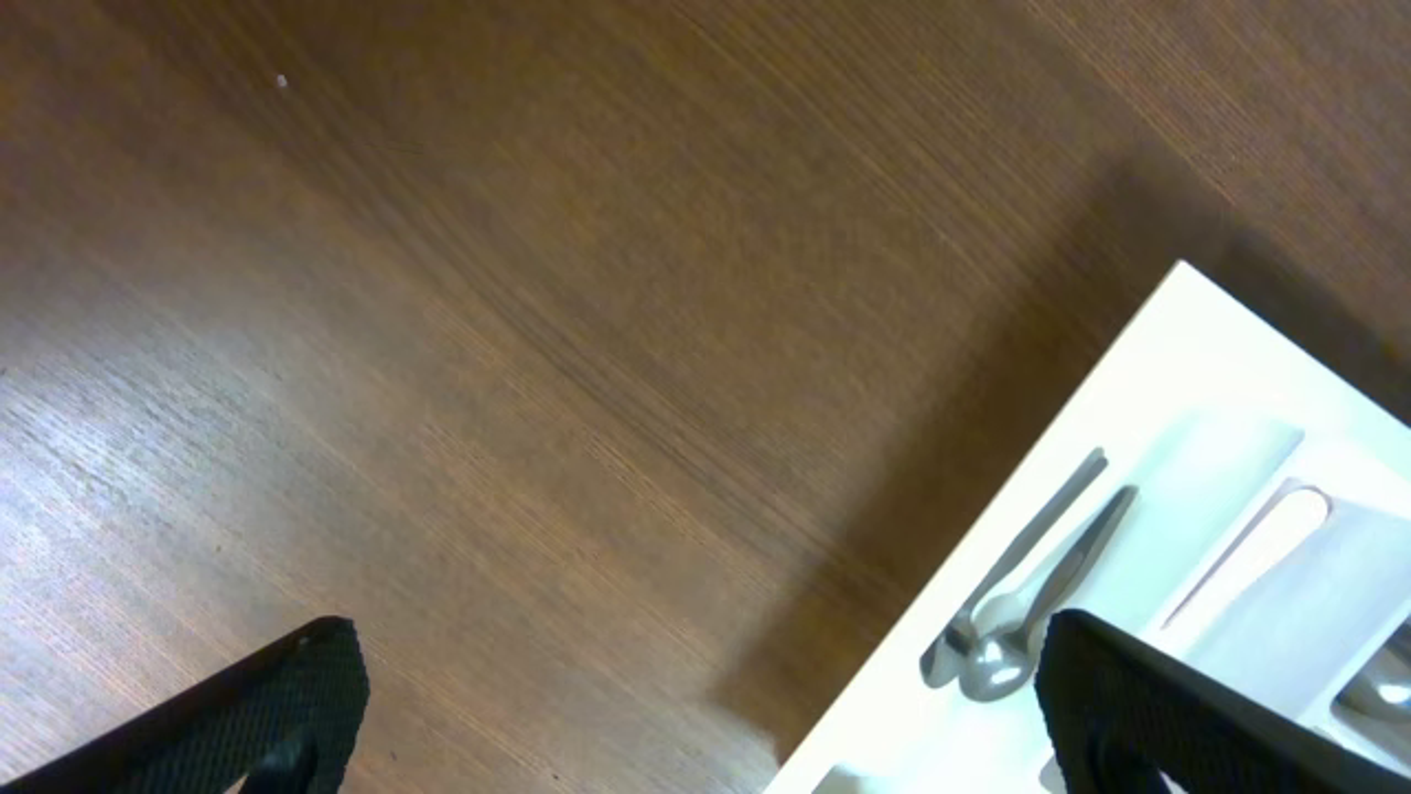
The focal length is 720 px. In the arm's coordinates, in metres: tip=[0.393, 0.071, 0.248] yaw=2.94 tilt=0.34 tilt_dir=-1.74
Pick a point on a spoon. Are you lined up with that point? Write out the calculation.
Spoon: pixel (1002, 662)
Going straight down, the gripper lands at: (712, 406)
Error right in the picture: about 0.145 m
Error up in the picture: about -0.125 m
Picture right, in the arm's axes = (cos(yaw), sin(yaw)) = (cos(2.94), sin(2.94)) = (-0.980, 0.200)
Picture up, in the arm's axes = (-sin(yaw), cos(yaw)) = (-0.200, -0.980)
Move = error right * picture right + error up * picture up = 0.145 * (-0.980, 0.200) + (-0.125) * (-0.200, -0.980) = (-0.117, 0.151) m
New position = tip + move = (0.393, 0.071) + (-0.117, 0.151) = (0.276, 0.222) m
Length of the move = sqrt((-0.117)^2 + 0.151^2) = 0.191 m
Lined up (within 0.02 m)? 0.191 >= 0.02, so no
